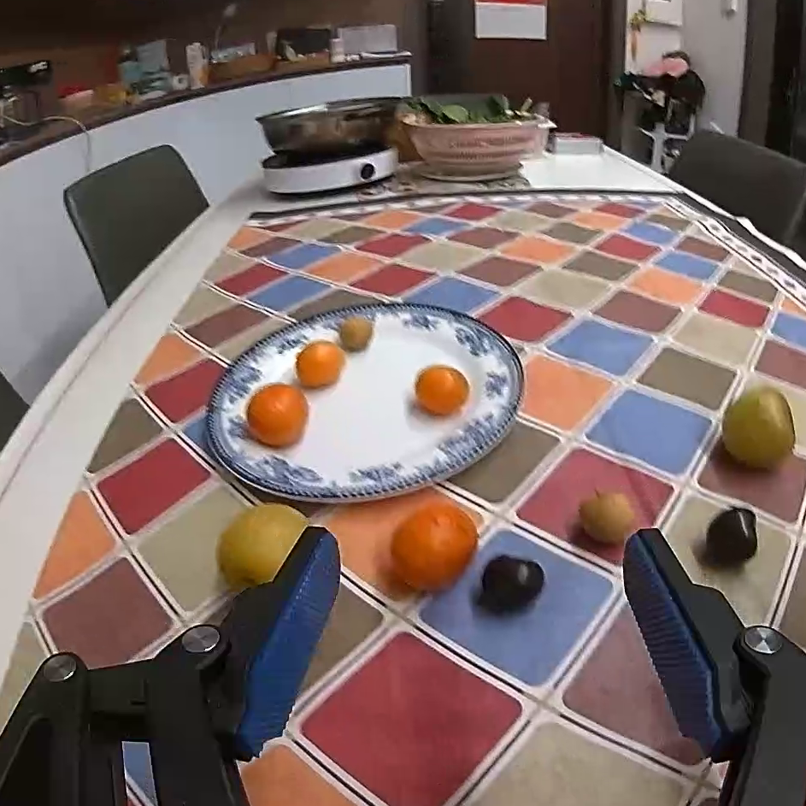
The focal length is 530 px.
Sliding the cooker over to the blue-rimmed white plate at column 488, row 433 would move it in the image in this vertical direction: down.
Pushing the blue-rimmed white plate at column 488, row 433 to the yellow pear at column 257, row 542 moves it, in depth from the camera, closer
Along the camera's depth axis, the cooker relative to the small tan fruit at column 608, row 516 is farther.
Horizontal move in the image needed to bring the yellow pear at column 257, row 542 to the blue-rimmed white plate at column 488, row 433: right.
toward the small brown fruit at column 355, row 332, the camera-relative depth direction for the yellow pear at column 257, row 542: farther
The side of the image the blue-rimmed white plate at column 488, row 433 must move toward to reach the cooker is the left.
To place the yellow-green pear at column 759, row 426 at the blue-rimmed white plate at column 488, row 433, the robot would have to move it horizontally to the left in the image.
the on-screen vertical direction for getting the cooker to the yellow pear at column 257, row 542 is down
